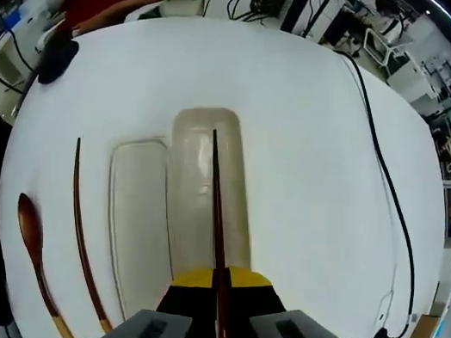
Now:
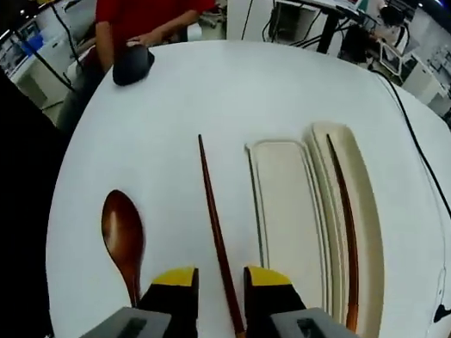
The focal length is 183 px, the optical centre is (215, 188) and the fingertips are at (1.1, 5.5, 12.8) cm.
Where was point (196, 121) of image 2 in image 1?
[87, 119]
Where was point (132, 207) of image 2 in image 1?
[32, 208]
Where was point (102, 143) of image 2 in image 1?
[24, 144]
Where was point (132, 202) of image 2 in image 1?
[32, 203]
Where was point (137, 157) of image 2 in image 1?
[40, 160]
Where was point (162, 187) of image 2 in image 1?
[51, 189]
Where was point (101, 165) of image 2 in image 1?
[21, 166]
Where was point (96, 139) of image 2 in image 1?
[22, 140]
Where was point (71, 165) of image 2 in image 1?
[7, 164]
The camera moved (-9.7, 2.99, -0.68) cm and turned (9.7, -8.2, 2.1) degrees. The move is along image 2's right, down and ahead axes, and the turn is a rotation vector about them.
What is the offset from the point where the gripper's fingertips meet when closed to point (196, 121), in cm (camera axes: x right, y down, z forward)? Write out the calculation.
Match in image 1: (87, 119)
Lens distortion: too large to triangulate
Depth ≈ 17.7 cm
Right of the camera ≈ -2.0 cm
Down from the camera ≈ -6.8 cm
Offset = (right, down, depth) − fingertips = (-2.0, -6.8, 17.7) − (1.1, 5.5, 12.8) = (-3.1, -12.3, 4.9) cm
Is that point where the fingertips would close? no
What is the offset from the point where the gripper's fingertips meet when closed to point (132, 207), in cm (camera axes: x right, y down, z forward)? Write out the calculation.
Match in image 1: (32, 208)
Lens distortion: too large to triangulate
Depth ≈ 13.3 cm
Right of the camera ≈ -6.6 cm
Down from the camera ≈ 1.6 cm
Offset = (right, down, depth) − fingertips = (-6.6, 1.6, 13.3) − (1.1, 5.5, 12.8) = (-7.7, -3.9, 0.5) cm
Is that point where the fingertips would close? no
